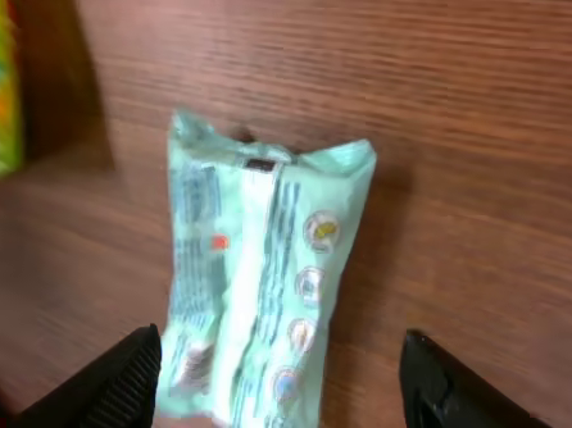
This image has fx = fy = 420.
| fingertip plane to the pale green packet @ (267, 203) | 0.050m |
